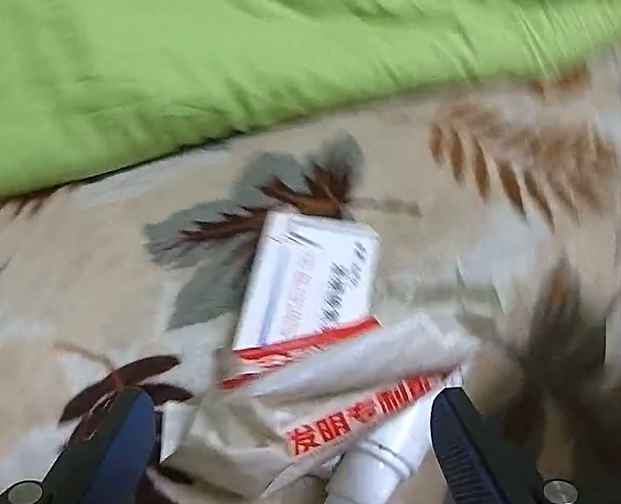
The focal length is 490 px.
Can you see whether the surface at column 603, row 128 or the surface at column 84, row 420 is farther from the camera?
The surface at column 603, row 128 sits farther back.
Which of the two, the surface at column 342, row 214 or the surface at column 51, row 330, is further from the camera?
The surface at column 342, row 214 is further away.
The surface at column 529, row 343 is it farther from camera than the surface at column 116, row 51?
Nope.
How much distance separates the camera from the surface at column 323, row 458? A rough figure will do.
6 inches from the camera.
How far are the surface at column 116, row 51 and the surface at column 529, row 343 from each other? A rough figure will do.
approx 13 inches
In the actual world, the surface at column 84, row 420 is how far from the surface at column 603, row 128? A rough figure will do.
About 16 inches apart.
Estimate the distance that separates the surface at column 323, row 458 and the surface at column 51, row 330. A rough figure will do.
6 inches
